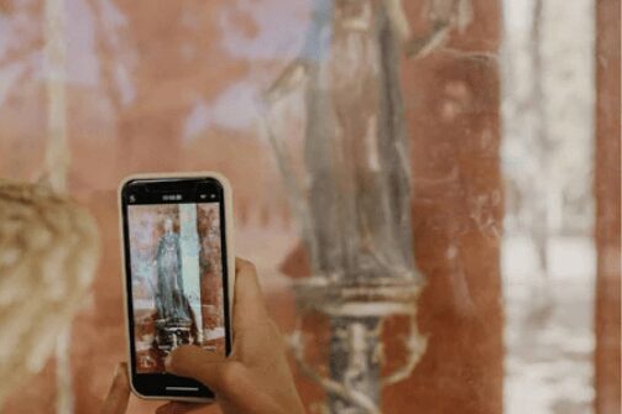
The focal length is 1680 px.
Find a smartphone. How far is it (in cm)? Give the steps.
Position in the image: (174, 274)
Opposite edges: (170, 398), (179, 173)
Span in pixels = √((179 - 170)² + (398 - 173)²) = 225 px
Actual span ≈ 14.7 cm
Distance = focal length × actual span / span in pixels = 1680 × 14.7 / 225 = 109.8 cm
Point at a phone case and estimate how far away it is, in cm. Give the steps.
Position in the image: (226, 255)
Opposite edges: (157, 398), (192, 173)
Span in pixels = √((192 - 157)² + (398 - 173)²) = 228 px
Actual span ≈ 14.6 cm
Distance = focal length × actual span / span in pixels = 1680 × 14.6 / 228 = 107.6 cm
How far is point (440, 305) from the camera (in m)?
1.046
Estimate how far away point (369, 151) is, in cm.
105.3
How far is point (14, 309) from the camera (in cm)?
117.8
